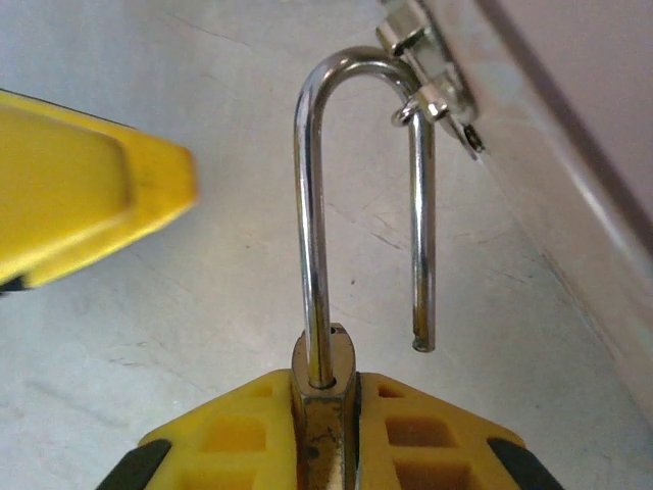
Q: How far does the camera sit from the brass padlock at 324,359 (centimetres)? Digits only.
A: 7.2
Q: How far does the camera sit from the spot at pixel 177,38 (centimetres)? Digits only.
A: 15.3
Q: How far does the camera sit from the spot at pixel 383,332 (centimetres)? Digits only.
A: 12.5
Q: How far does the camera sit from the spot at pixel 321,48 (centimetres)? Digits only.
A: 13.0
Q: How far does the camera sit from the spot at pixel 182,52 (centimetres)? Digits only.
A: 15.2
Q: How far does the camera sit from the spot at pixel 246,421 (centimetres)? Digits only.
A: 7.1
